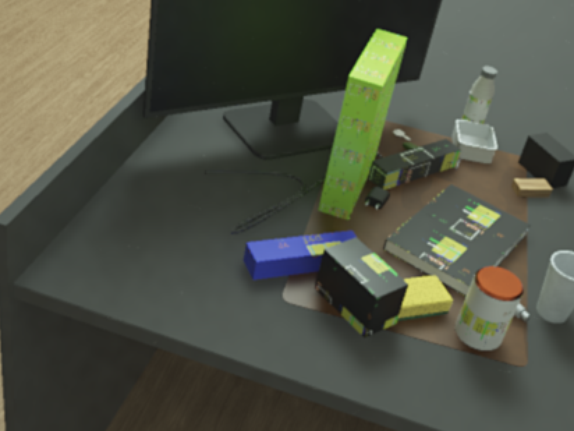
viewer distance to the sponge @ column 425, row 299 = 1.3 m
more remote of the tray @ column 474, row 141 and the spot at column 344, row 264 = the tray @ column 474, row 141
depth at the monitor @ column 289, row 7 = 1.5 m
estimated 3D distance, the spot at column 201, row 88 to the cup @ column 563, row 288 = 0.7 m
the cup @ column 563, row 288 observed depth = 1.3 m
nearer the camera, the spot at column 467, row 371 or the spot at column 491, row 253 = the spot at column 467, row 371
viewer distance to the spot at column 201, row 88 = 1.5 m
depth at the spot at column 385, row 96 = 1.4 m
